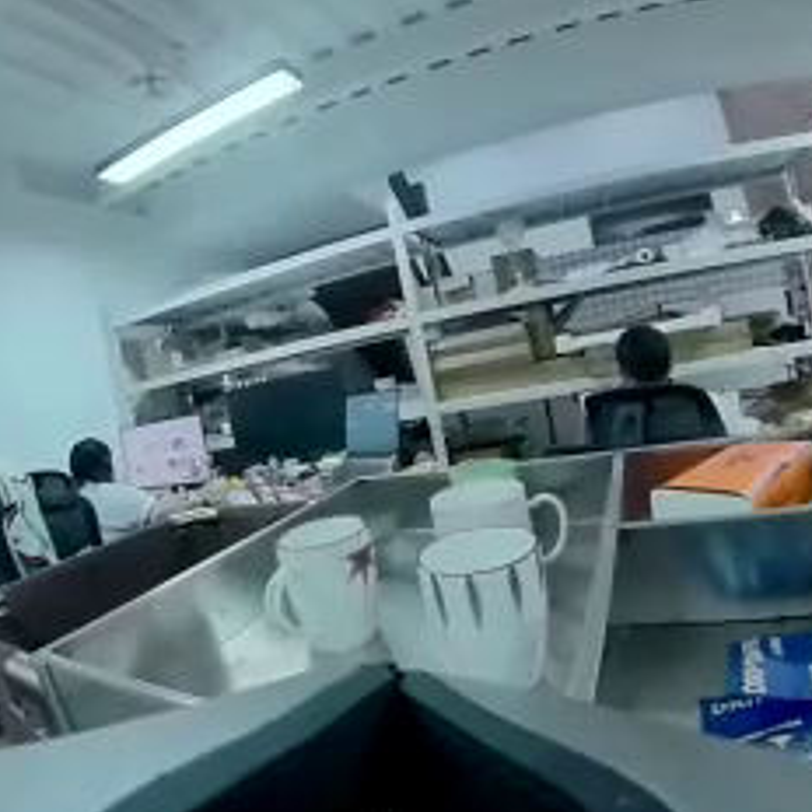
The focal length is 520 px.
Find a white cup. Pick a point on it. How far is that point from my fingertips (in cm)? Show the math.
Where the fingertips would meet: at (370, 658), depth ~ 10.7 cm
White cup: at (320, 593), depth ~ 38.9 cm
Ahead = object depth - fingertip depth = 38.9 - 10.7 = 28.2 cm
Right of the fingertips ~ -5.6 cm
Down from the fingertips ~ 8.7 cm
Total distance = sqrt(ahead**2 + right**2 + down**2) = sqrt(28.2**2 + (-5.6)**2 + 8.7**2) = 30.0 cm
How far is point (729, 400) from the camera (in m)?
1.730
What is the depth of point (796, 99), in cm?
409.1
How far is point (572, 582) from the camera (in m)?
0.455
